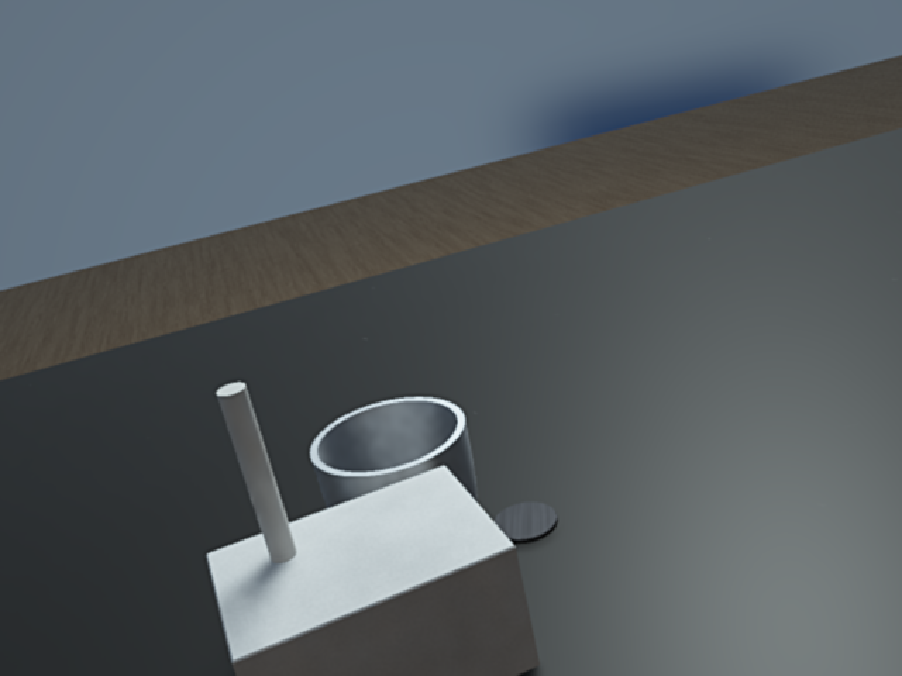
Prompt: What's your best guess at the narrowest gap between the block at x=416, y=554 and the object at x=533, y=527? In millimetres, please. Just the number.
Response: 18

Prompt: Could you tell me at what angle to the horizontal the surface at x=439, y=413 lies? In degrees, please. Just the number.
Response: 90

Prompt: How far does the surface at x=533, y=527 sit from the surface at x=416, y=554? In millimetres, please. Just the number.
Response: 79

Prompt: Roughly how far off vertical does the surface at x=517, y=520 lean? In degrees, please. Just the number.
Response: 90

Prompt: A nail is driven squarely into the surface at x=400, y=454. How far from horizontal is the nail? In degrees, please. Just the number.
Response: 4

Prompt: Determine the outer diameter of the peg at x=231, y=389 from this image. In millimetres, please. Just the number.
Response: 8

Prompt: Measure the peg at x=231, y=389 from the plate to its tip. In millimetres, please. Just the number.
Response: 54

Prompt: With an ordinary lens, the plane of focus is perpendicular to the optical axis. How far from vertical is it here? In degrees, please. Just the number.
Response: 21

